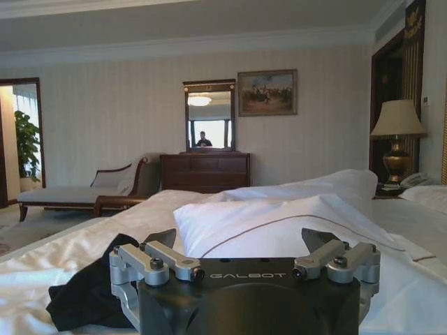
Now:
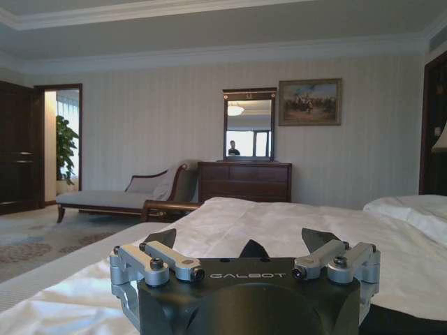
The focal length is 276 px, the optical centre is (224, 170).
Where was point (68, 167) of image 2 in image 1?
[33, 164]
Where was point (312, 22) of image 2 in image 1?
[264, 15]
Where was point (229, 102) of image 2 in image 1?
[189, 95]
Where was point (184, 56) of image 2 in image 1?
[143, 49]
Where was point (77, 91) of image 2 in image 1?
[34, 85]
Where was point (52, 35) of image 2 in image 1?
out of view
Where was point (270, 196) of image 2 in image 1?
[230, 185]
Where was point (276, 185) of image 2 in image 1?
[235, 174]
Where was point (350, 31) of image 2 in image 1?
[302, 23]
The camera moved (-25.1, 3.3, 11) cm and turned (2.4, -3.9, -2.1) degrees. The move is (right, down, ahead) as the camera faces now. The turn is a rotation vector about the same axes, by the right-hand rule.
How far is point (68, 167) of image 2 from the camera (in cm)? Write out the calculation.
In image 1: (33, 164)
Lens distortion: small
With the camera's turn undone = (33, 164) rotated by (-2.4, 3.9, 2.1) degrees = (60, 169)
Shift in x = 60 - 68 = -8 px, too small to triangulate
Depth by eye: about 488.9 cm
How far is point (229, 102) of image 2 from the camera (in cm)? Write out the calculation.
In image 1: (189, 95)
Lens distortion: small
With the camera's turn undone = (189, 95) rotated by (-2.4, 3.9, 2.1) degrees = (211, 107)
Shift in x = 211 - 229 = -18 px
Pixels from centre = 211 - 224 = -13 px
Depth = (focal length * move right - pixels from centre * move ahead) / shift = (276 * (-25.1) - (-13) * 11) / (-18) = (-6927.6 - (-143)) / (-18) = -6784.6 / (-18) = 376.9 cm
